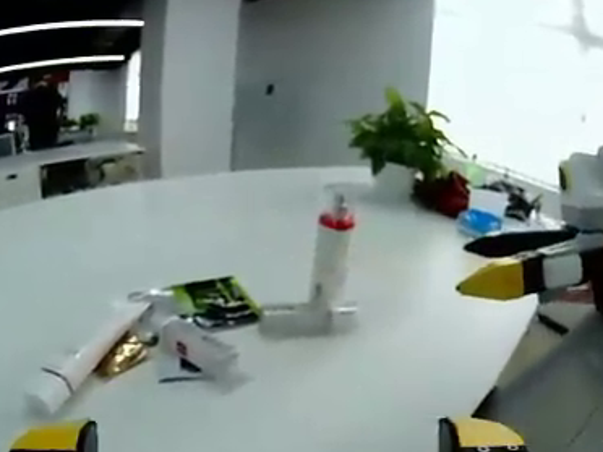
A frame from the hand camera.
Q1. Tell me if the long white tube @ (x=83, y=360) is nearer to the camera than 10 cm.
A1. No.

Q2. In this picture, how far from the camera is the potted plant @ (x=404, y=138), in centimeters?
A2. 106.6

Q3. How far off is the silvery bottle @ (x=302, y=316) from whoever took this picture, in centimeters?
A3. 38.8

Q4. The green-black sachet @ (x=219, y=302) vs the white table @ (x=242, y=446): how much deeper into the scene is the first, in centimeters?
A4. 20.3

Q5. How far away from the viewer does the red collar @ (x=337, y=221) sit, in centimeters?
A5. 40.2

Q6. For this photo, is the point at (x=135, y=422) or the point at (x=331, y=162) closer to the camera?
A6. point at (x=135, y=422)

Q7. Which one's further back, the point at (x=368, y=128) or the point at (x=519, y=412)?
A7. point at (x=368, y=128)

